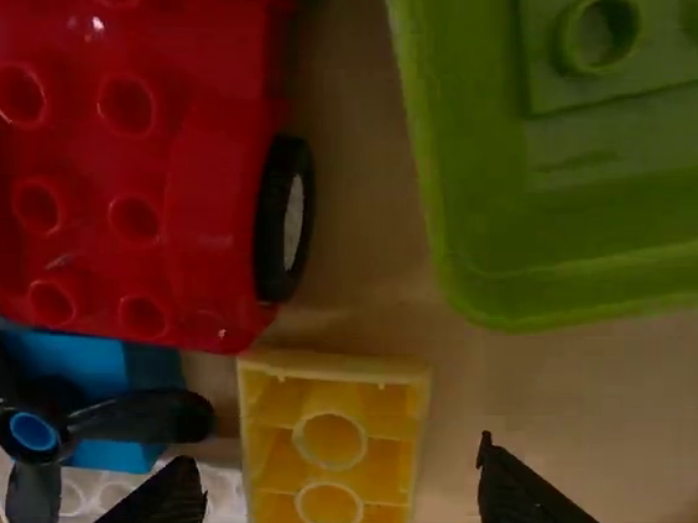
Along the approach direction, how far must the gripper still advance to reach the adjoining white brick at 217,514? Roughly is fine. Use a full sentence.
The forward offset of the adjoining white brick at 217,514 from the gripper's fingertips along the gripper's pointing direction is 1 centimetre.
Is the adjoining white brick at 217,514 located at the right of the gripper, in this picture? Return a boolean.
False
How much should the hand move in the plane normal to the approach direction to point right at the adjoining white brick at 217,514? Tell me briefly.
Move 2.9 cm to the left and 2.2 cm down.
